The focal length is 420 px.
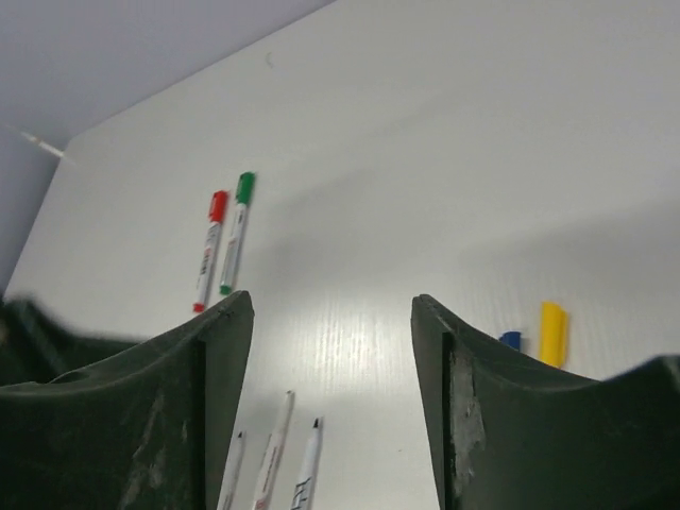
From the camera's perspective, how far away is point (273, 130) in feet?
1.575

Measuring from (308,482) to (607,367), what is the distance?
205 millimetres

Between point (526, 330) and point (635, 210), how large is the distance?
103 millimetres

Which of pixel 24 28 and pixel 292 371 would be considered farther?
pixel 24 28

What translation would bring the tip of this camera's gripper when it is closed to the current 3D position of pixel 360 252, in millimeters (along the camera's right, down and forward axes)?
(14, -17, 200)

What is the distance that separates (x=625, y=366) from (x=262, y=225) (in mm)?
319

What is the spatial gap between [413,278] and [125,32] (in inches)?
21.83

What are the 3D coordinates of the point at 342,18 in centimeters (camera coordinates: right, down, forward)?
(-0.7, -28.6, 50.8)

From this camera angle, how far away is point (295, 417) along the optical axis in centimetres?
31.6

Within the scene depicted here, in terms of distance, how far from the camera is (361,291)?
33.4 cm

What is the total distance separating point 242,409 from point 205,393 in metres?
0.263

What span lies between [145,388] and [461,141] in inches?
12.81

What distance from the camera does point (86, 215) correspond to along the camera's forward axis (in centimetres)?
61.8

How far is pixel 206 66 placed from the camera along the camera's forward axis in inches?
24.72

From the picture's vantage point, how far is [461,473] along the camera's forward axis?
3.32 inches

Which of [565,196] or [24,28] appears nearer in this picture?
[565,196]

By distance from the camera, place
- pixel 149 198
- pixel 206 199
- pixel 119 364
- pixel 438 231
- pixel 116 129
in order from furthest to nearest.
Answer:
pixel 116 129 → pixel 149 198 → pixel 206 199 → pixel 438 231 → pixel 119 364

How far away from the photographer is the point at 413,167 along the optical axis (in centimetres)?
36.0

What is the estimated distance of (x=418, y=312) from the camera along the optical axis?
131 millimetres

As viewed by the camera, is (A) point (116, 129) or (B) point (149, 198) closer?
(B) point (149, 198)

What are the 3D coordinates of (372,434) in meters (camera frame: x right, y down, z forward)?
(0.017, 0.124, 0.284)

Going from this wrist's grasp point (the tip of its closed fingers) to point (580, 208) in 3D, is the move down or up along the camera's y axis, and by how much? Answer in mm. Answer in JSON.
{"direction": "up", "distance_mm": 46}

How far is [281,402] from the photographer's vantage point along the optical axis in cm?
32.8

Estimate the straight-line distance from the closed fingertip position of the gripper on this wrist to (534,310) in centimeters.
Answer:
17.0

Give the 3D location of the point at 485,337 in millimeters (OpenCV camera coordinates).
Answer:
(33, 20, 100)

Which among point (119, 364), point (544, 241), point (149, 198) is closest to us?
point (119, 364)

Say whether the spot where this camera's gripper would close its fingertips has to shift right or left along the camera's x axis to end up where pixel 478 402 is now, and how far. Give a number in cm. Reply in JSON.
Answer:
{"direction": "right", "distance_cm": 2.6}
